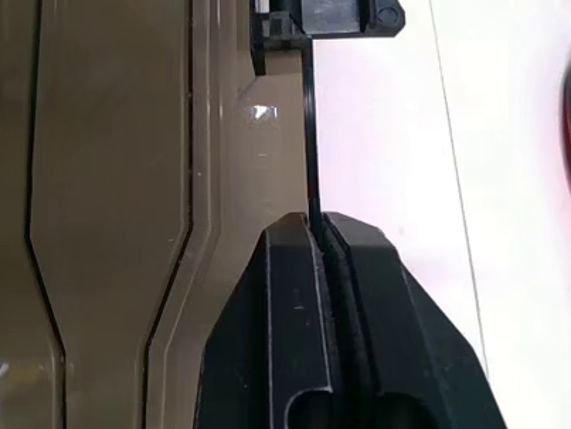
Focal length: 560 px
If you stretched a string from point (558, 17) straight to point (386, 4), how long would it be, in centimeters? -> roughly 31.3 centimeters
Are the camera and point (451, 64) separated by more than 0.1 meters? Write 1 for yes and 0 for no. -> 1
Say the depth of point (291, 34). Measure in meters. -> roughly 0.108 meters
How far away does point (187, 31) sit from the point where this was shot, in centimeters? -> roughly 13.5 centimeters
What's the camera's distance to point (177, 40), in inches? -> roughly 5.3 inches
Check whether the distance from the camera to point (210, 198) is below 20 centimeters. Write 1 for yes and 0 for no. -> 1
